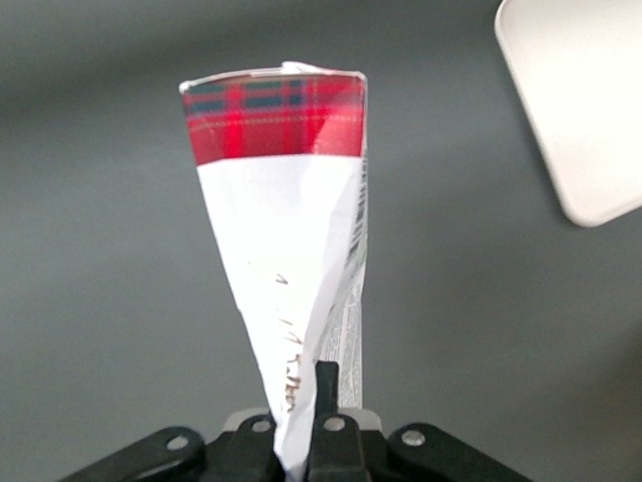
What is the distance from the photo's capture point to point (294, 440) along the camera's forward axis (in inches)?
4.54

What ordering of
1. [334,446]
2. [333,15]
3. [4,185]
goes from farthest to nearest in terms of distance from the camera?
[4,185] → [333,15] → [334,446]

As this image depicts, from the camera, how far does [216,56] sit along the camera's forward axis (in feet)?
1.631

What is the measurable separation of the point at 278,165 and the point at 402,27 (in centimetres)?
43.5

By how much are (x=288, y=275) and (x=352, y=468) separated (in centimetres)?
4.4

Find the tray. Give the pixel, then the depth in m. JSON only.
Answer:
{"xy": [636, 72], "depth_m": 0.494}

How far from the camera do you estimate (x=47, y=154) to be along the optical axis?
518mm

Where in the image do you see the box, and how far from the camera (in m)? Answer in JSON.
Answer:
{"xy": [287, 235], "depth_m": 0.116}

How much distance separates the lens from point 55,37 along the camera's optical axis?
0.496m

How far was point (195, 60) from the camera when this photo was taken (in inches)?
19.61

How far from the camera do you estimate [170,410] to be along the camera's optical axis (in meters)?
0.573

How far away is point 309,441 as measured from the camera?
0.112 meters

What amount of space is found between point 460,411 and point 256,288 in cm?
52.6

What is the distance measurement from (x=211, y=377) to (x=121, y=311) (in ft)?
0.414

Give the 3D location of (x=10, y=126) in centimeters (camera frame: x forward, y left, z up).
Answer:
(51.3, 32.5, 12.1)

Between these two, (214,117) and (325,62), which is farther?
(325,62)

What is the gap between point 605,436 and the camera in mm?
574

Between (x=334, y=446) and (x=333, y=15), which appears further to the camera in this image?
(x=333, y=15)

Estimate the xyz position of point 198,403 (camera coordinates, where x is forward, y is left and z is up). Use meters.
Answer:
(0.571, 0.143, -0.189)
